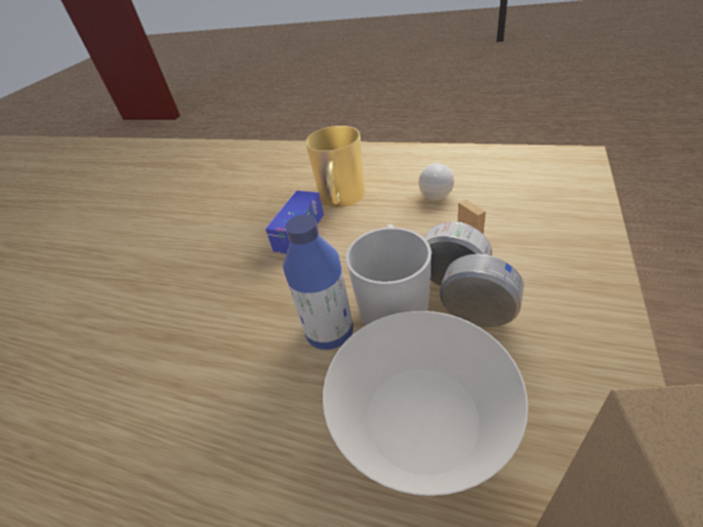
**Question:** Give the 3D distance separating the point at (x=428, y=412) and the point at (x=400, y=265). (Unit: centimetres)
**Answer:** 18

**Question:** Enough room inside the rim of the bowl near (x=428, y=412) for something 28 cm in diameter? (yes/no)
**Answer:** no

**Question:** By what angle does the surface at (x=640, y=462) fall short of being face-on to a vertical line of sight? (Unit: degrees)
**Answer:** 90

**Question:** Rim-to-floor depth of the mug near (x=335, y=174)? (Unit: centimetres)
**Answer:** 10

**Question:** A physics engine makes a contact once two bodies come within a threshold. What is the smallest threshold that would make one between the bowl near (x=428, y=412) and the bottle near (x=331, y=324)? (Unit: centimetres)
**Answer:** 4

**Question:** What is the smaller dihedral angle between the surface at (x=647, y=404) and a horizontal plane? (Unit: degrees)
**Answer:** 0

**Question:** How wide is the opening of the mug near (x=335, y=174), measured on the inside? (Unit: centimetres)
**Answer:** 8

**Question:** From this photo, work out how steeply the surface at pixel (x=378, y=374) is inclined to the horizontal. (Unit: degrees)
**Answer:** 54

